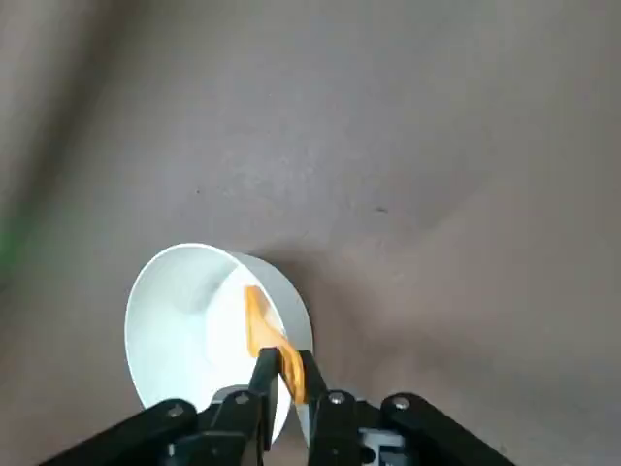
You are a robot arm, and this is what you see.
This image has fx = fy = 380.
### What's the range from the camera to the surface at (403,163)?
19.1 centimetres

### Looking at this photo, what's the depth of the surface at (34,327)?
36.0 centimetres

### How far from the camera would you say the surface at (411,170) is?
18.9 centimetres

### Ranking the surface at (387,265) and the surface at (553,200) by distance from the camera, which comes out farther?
the surface at (387,265)

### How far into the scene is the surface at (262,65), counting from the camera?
22.7 centimetres

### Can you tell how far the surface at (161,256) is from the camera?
20.7 centimetres

